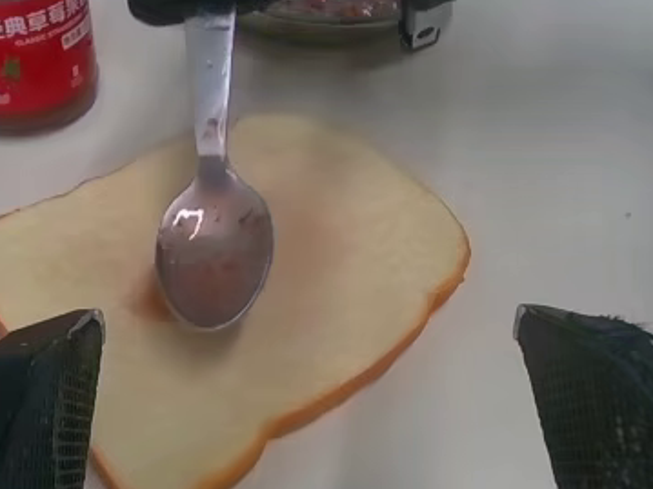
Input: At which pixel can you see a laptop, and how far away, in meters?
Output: no laptop visible
Input: How far from the camera would you say the spoon at (210, 219) is? In meters, please.
Output: 0.169 meters
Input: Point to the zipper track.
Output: zipper track not visible
